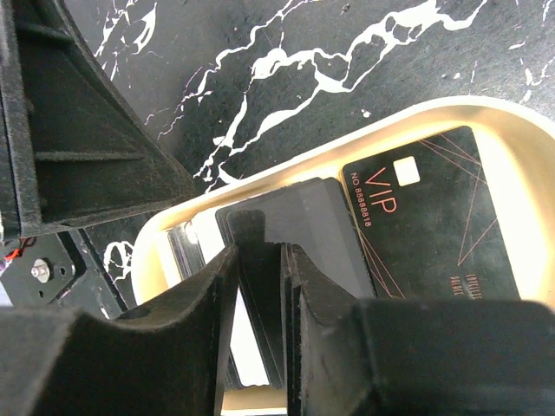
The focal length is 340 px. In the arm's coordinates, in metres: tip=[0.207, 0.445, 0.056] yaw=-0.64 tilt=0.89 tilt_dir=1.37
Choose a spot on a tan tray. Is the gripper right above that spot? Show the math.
Tan tray: at (515, 138)
Going straight down, the gripper lands at: (263, 248)
Error right in the image ~ 0.096 m
Error up in the image ~ 0.047 m
Image right, in the arm's axes = (cos(yaw), sin(yaw)) = (cos(-0.64), sin(-0.64)) = (0.802, -0.597)
Image up, in the arm's axes = (-sin(yaw), cos(yaw)) = (0.597, 0.802)
Move = error right * image right + error up * image up = 0.096 * (0.802, -0.597) + 0.047 * (0.597, 0.802) = (0.105, -0.020) m
Goal = tip + move = (0.207, 0.445) + (0.105, -0.020) = (0.312, 0.425) m
Length of the move = sqrt(0.105**2 + (-0.020)**2) = 0.107 m
Lined up (within 0.02 m)? 0.107 >= 0.02, so no
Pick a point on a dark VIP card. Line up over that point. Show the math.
Dark VIP card: at (421, 198)
Going straight down, the gripper lands at: (263, 248)
Error right in the image ~ 0.063 m
Error up in the image ~ 0.022 m
Image right, in the arm's axes = (cos(yaw), sin(yaw)) = (cos(-0.64), sin(-0.64)) = (0.802, -0.597)
Image up, in the arm's axes = (-sin(yaw), cos(yaw)) = (0.597, 0.802)
Move = error right * image right + error up * image up = 0.063 * (0.802, -0.597) + 0.022 * (0.597, 0.802) = (0.064, -0.020) m
Goal = tip + move = (0.207, 0.445) + (0.064, -0.020) = (0.271, 0.425) m
Length of the move = sqrt(0.064**2 + (-0.020)**2) = 0.067 m
Lined up already (within 0.02 m)? 0.067 >= 0.02, so no
